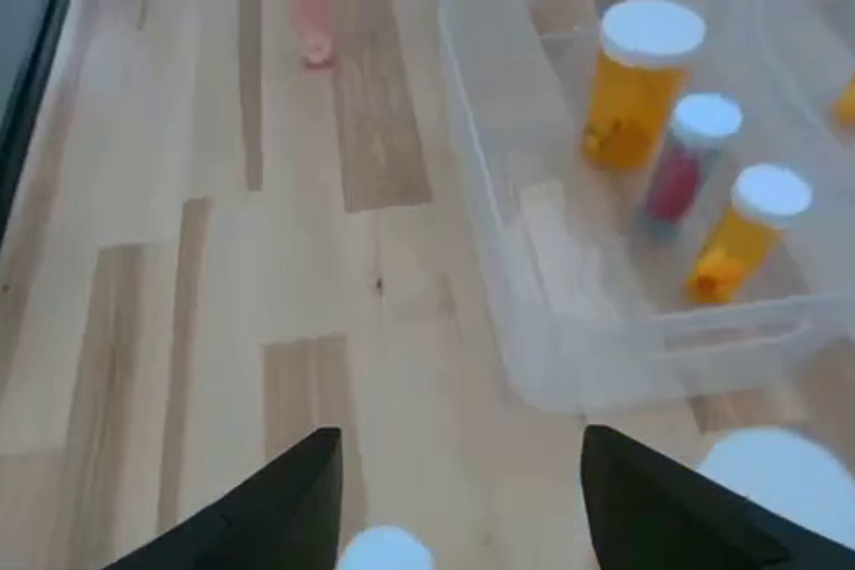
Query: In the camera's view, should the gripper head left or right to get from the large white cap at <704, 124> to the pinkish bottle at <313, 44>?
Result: Left
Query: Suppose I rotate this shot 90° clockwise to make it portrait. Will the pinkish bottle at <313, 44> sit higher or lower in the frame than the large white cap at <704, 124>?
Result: Higher
